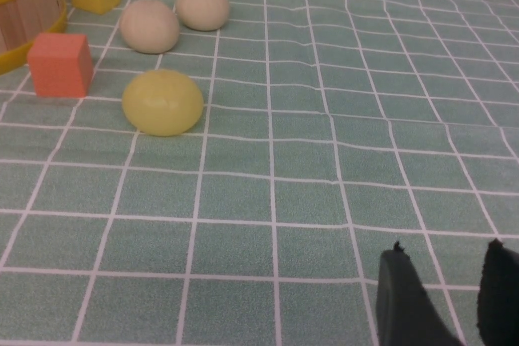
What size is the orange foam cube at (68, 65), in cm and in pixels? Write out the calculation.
Actual span ≈ 4.6 cm
Edges: (28, 65), (92, 65)
Span in pixels = 92 − 28 = 64 px
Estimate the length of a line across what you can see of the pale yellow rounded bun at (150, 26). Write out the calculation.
Actual span ≈ 5.1 cm
Edges: (119, 26), (179, 26)
Span in pixels = 179 − 119 = 60 px
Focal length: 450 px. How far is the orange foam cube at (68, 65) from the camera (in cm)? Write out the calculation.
Distance from the camera = focal length × actual span / span in pixels = 450 × 4.6 / 64 = 32.3 cm
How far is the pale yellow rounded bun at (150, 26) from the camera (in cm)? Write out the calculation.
Distance from the camera = focal length × actual span / span in pixels = 450 × 5.1 / 60 = 38.2 cm
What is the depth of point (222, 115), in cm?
35.0
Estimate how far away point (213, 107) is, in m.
0.357
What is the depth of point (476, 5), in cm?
54.9
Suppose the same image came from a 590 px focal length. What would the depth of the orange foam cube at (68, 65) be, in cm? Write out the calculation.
Distance from the camera = focal length × actual span / span in pixels = 590 × 4.6 / 64 = 42.4 cm
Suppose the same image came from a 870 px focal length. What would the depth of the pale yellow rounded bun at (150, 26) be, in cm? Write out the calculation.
Distance from the camera = focal length × actual span / span in pixels = 870 × 5.1 / 60 = 74.0 cm
